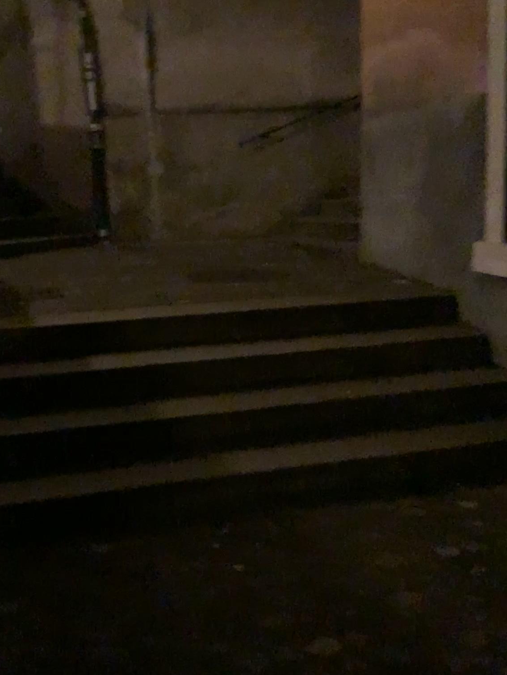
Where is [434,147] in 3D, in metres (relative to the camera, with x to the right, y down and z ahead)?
(1.00, -1.05, 3.92)

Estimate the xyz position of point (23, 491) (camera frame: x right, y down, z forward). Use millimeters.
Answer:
(-845, 565, 2644)

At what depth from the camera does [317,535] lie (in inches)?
100

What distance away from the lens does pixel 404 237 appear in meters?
4.34

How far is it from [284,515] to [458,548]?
629 millimetres

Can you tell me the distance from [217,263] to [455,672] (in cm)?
347

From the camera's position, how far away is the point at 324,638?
1.97m

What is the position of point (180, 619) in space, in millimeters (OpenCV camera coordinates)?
(-209, 805, 2080)

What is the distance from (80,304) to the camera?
3.94 m

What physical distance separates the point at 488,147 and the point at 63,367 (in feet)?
7.39

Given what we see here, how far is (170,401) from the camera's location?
314 cm

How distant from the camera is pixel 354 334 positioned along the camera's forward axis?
3587 millimetres

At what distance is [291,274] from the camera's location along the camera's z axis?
15.1 feet

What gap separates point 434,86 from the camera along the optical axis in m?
3.90

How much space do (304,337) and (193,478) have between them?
1057 mm

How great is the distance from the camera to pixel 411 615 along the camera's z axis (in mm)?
2058
